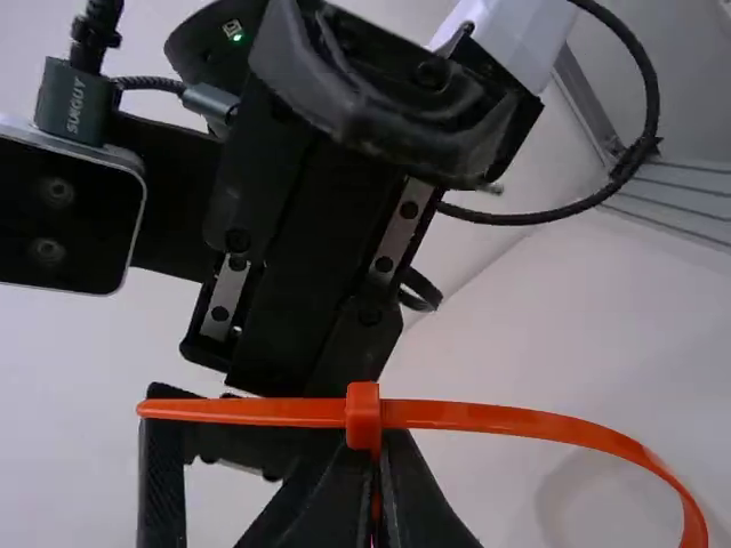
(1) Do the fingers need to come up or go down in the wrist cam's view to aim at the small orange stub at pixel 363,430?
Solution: up
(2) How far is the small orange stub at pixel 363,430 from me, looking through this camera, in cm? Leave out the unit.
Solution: 7.9
